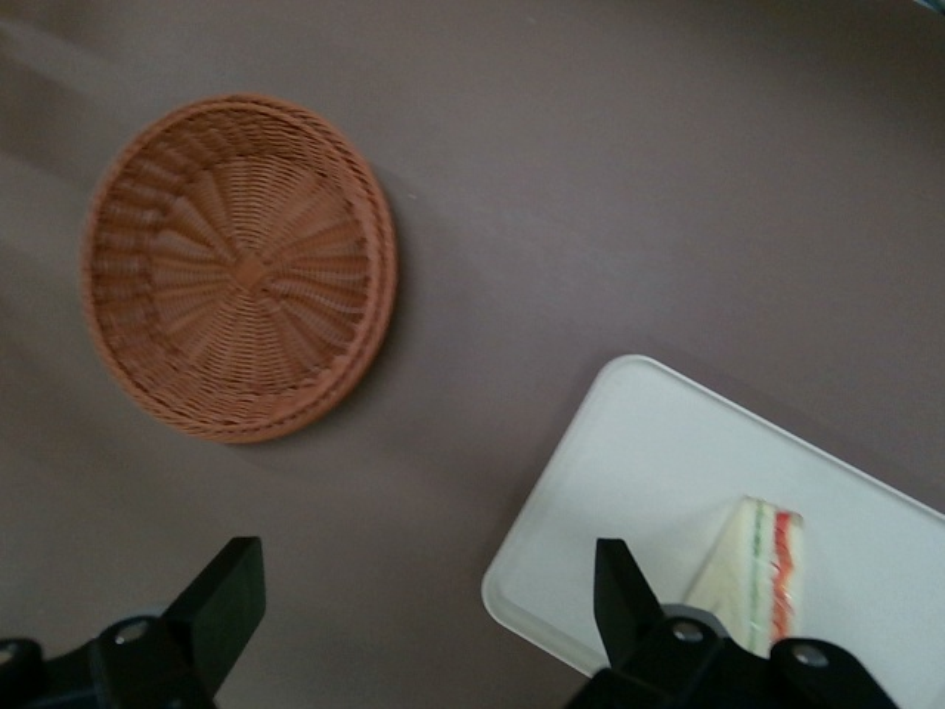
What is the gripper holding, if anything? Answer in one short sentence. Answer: The gripper isn't holding anything, as its jaws are open and apart.
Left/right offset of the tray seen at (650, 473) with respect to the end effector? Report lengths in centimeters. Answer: 16 centimeters to the right
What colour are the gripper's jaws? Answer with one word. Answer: Black
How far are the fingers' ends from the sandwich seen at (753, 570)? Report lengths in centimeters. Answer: ~39 centimeters
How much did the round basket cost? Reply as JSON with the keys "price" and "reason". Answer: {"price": null, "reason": "The photo doesn't show what the basket cost, so I can't tell."}
